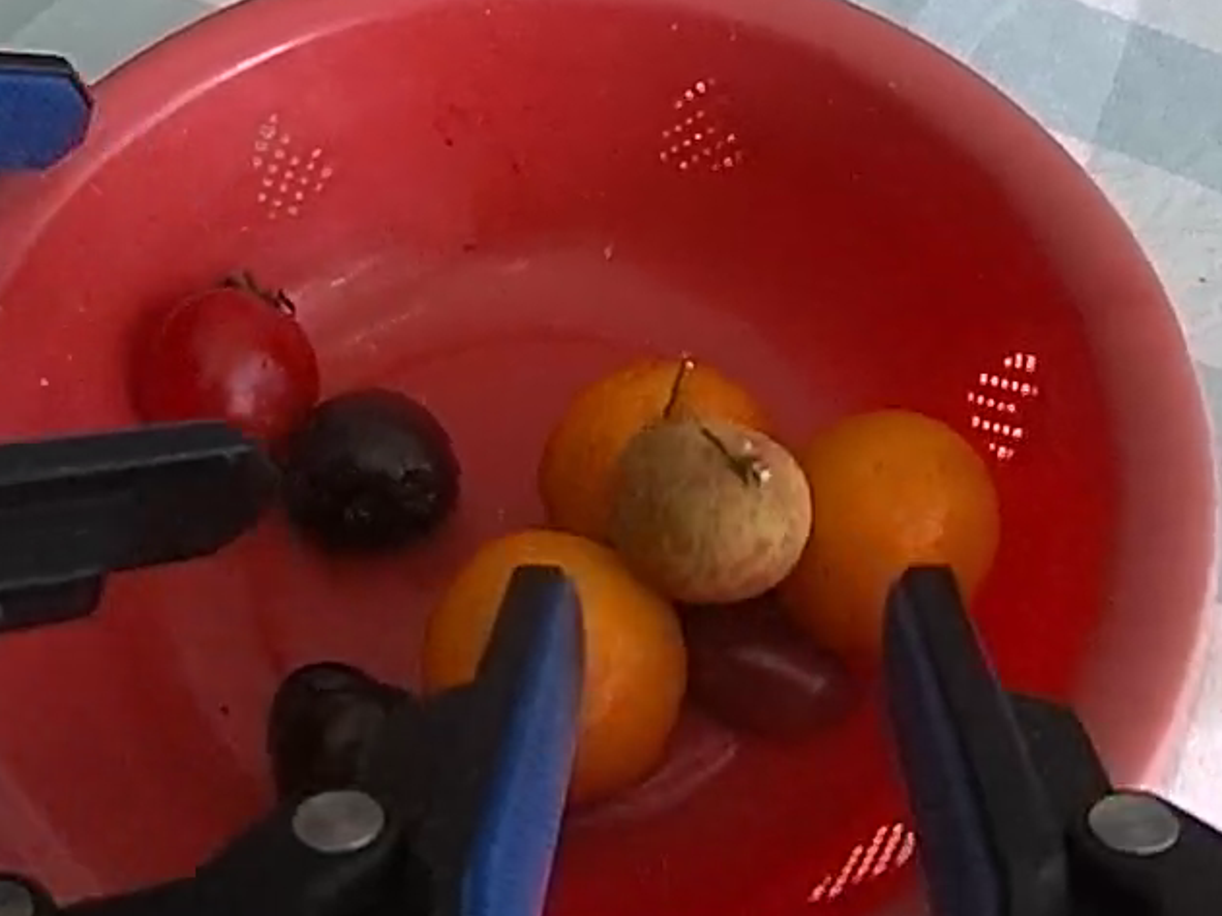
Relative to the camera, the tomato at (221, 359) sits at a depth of 18.5 cm.
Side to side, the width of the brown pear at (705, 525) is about 2.6 cm.
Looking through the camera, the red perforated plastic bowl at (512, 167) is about 22.9 cm away.
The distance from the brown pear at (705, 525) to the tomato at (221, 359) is 8.9 cm.
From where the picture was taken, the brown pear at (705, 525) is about 15.2 cm away.
